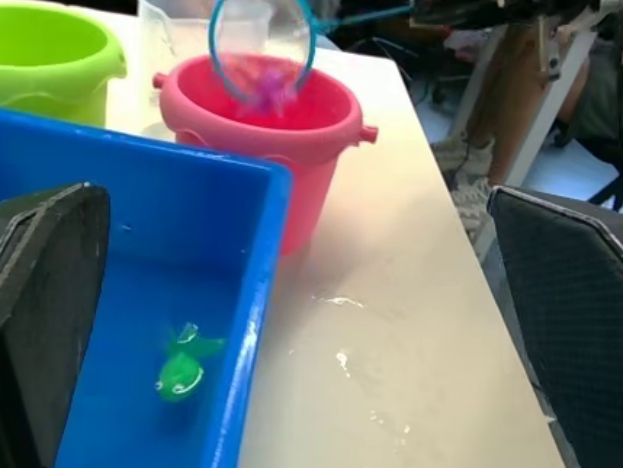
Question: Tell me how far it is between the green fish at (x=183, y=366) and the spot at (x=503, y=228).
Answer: 179 mm.

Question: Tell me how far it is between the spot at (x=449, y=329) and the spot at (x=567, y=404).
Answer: 261 mm.

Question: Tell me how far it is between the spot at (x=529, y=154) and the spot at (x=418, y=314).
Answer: 1190 mm.

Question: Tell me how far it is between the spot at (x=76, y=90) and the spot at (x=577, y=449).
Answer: 303 mm.

